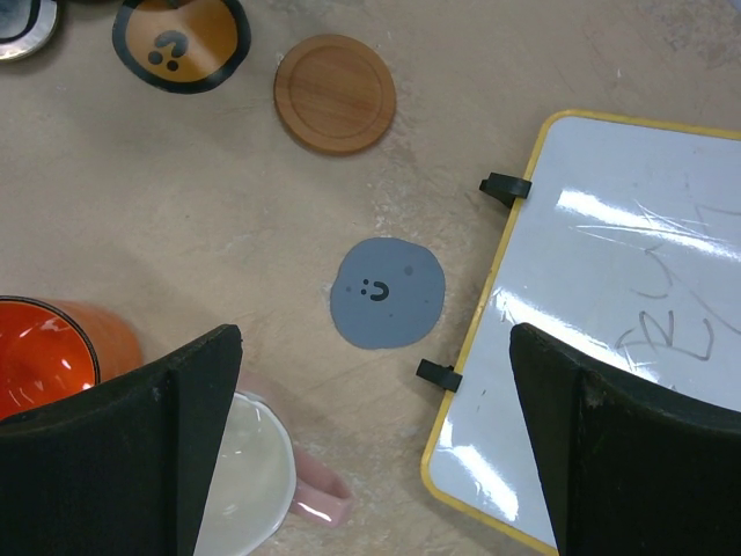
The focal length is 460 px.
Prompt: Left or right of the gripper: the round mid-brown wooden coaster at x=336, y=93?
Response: I'd say left.

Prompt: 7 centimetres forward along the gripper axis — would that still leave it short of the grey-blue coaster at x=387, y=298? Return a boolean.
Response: true

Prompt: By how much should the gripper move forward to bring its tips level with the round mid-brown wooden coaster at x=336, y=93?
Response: Looks like 9.4 inches.

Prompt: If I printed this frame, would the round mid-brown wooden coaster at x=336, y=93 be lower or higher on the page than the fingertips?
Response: In the frame, the round mid-brown wooden coaster at x=336, y=93 appears higher than the fingertips.

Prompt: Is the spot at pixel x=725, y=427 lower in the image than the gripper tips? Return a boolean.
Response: True.

